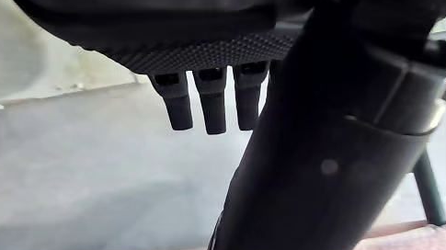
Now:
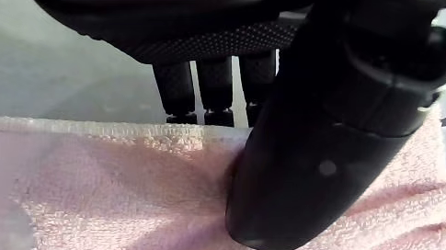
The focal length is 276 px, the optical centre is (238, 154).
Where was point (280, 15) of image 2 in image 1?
on the gripper
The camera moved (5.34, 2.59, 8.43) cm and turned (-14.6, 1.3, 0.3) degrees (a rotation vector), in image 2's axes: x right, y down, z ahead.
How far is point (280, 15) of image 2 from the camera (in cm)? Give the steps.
In image 1: it moves with the camera, so can't triangulate
Depth ~ 6.3 cm
